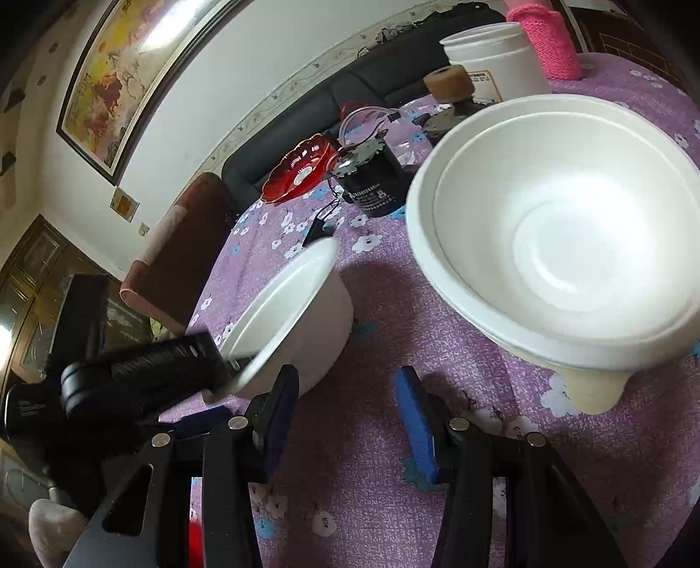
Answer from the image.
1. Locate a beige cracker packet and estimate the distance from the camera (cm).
no beige cracker packet visible
